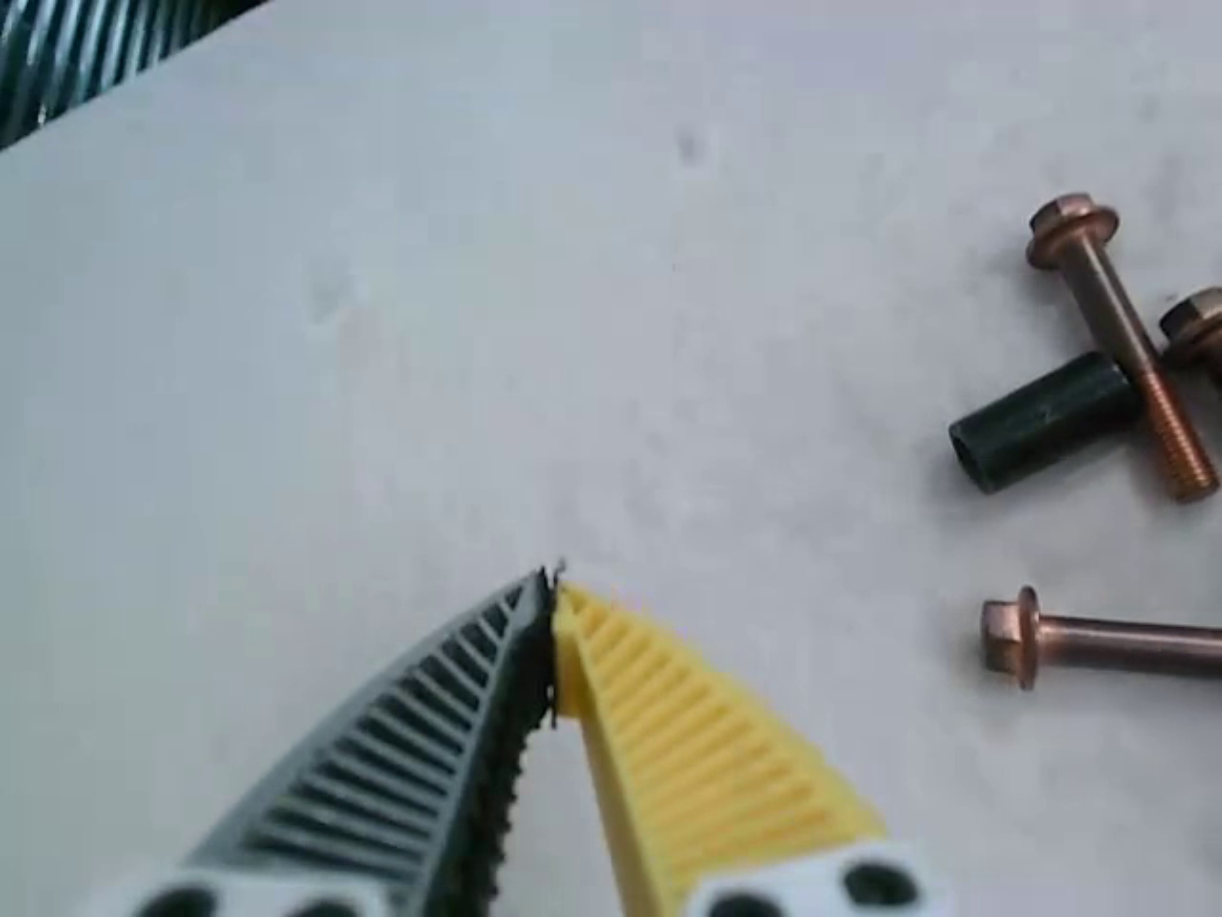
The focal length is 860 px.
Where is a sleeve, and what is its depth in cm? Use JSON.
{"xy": [1045, 423], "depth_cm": 19.1}
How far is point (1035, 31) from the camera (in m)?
0.246
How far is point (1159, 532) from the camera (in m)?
0.186
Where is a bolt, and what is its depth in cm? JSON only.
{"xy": [1098, 640], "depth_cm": 17.6}
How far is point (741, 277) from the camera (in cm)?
25.0
